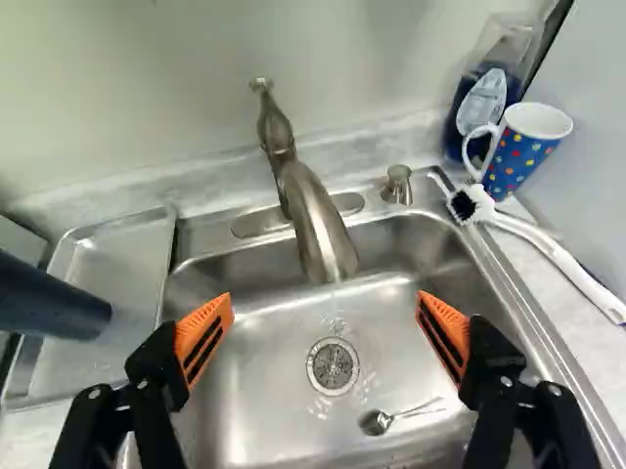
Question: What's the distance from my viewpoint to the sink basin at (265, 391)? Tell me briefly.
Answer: Estimated at 48.4 cm.

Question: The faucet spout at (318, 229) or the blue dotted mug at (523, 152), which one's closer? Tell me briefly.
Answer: The faucet spout is closer to the camera.

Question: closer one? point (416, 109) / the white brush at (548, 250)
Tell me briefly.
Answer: That's the white brush at (548, 250).

